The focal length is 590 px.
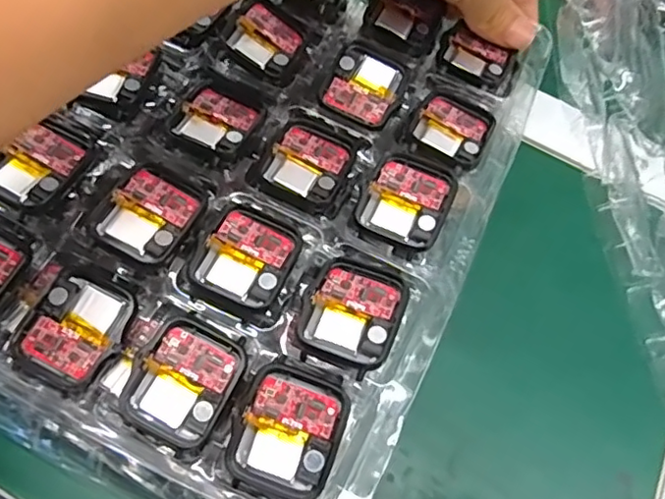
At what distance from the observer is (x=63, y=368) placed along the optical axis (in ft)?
0.723

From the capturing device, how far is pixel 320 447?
21.2 centimetres

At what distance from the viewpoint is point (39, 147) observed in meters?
0.251

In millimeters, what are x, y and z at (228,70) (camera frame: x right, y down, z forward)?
(-51, -87, 286)

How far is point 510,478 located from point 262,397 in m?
0.124

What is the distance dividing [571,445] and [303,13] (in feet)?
0.811

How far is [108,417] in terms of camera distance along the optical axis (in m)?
0.217

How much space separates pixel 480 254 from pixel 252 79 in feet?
0.501

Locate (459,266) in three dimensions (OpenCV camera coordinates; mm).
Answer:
(54, 7, 252)

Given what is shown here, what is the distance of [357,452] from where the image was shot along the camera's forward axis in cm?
21.3

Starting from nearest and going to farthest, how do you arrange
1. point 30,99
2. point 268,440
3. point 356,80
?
1. point 30,99
2. point 268,440
3. point 356,80

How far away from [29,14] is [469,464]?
245 mm

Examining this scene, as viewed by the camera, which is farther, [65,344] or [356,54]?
[356,54]

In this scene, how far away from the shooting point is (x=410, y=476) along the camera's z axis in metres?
0.268

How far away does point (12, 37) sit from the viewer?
158 mm

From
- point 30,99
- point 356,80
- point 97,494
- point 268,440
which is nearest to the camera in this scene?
point 30,99

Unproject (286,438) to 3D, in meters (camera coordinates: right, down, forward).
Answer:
(-0.017, 0.069, 0.213)

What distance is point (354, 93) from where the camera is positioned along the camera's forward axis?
0.953 ft

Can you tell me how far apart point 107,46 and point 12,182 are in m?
0.092

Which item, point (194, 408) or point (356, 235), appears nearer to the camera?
point (194, 408)

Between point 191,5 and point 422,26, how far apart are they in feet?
0.480

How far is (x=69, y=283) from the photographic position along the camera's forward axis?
0.232 m

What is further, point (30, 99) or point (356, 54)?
point (356, 54)
